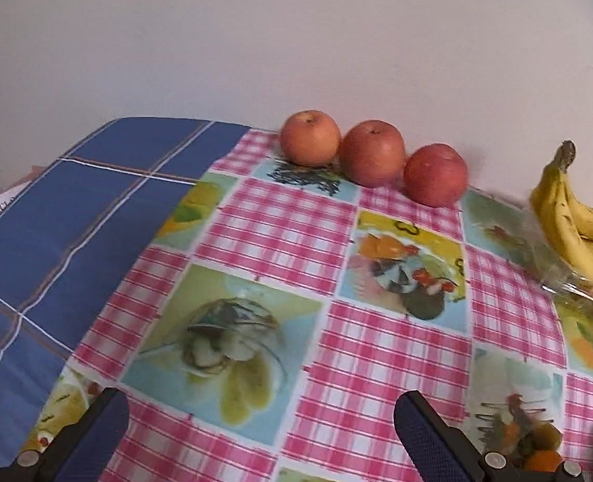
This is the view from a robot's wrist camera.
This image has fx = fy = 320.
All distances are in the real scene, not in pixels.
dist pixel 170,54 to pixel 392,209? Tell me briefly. About 39.6 cm.
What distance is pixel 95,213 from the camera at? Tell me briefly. It's roughly 30.8 cm from the lens.
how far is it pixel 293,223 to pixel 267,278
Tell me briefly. Roughly 6.8 cm.
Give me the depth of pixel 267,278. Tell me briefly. Approximately 25.6 cm.
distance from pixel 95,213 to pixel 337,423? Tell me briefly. About 32.2 cm, straight-line.
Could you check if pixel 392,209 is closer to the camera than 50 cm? Yes
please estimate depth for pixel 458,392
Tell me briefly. The depth is 19.9 cm.
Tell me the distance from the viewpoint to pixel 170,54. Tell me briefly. I'd say 41.2 cm.
